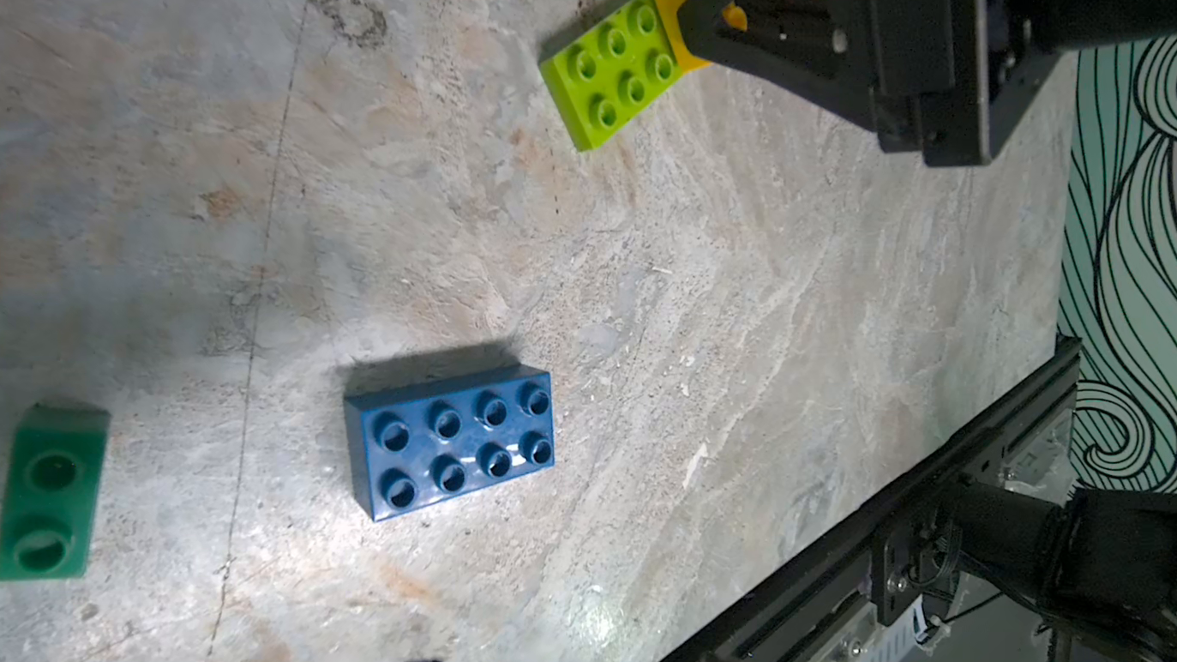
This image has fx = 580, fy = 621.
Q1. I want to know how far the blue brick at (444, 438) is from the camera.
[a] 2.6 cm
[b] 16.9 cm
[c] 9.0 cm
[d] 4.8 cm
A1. b

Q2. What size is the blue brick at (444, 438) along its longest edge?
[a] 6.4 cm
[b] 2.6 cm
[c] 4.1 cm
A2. a

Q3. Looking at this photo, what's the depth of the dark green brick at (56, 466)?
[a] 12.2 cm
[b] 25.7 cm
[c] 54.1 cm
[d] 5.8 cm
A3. a

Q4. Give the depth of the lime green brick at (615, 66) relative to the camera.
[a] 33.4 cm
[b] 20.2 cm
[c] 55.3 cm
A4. b

